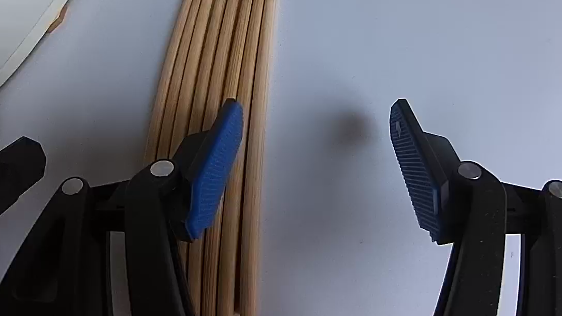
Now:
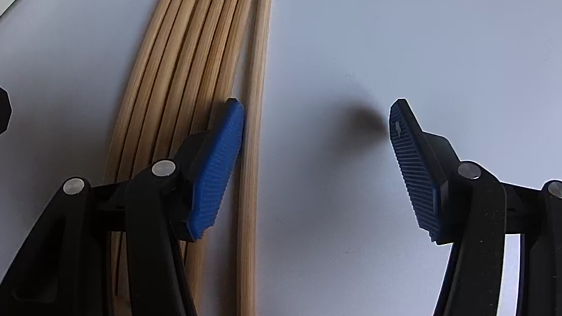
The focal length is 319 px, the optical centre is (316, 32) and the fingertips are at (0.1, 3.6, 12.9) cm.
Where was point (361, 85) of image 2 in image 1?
[361, 89]
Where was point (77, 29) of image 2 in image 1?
[100, 61]
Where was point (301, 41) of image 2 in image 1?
[310, 49]
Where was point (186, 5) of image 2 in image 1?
[199, 27]
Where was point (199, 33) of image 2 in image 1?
[213, 53]
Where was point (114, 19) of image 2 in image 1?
[134, 47]
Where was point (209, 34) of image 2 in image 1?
[223, 52]
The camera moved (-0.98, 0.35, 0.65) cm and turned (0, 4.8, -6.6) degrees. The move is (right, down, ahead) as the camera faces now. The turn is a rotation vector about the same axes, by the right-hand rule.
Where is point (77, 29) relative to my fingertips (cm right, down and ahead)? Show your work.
In image 1: (100, 61)
Lens distortion: too large to triangulate
Depth ≈ 14.9 cm
Right of the camera ≈ -14.1 cm
Down from the camera ≈ -0.2 cm
From the fingertips = (right, down, depth) − fingertips = (-14.1, -0.2, 14.9) − (0.1, 3.6, 12.9) = (-14.2, -3.8, 2.0) cm
Between the fingers? no
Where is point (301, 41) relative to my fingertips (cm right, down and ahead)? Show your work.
In image 1: (310, 49)
Lens distortion: small
Without the rotation = (310, 49) rotated by (0, -4.8, 6.6) degrees = (281, 47)
Parallax in x = 281 − 301 = -20 px
Pixels from centre = 281 − 316 = -35 px
Depth = (focal length × move right − pixels from centre × move ahead) / parallax = (319 × (-0.98) − (-35) × 0.65) / (-20) = (-312.62 − (-22.75)) / (-20) = -289.87 / (-20) = 14.5 cm
Right of the camera = (x − centre x) × depth / focal length = (301 − 316) × 14.5 / 319 = -0.7 cm
Down from the camera = (y − centre y) × depth / focal length = (41 − 32) × 14.5 / 319 = 0.4 cm
From the fingertips = (right, down, depth) − fingertips = (-0.7, 0.4, 14.5) − (0.1, 3.6, 12.9) = (-0.8, -3.2, 1.6) cm
Between the fingers? no
